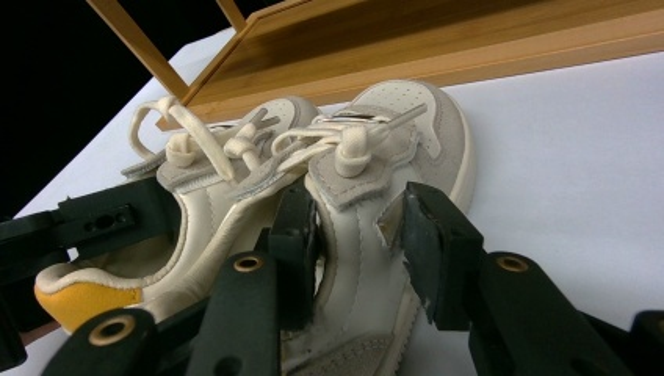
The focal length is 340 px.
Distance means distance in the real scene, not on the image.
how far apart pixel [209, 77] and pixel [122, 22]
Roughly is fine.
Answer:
9 cm.
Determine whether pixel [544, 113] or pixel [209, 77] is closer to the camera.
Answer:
Pixel [544, 113].
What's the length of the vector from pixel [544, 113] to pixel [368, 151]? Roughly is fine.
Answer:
12 cm.
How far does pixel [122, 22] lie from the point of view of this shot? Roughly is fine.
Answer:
31 cm.
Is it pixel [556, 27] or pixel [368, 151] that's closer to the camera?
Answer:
Pixel [368, 151].
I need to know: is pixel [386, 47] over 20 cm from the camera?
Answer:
Yes.
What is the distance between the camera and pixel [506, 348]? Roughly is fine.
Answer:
5 cm.
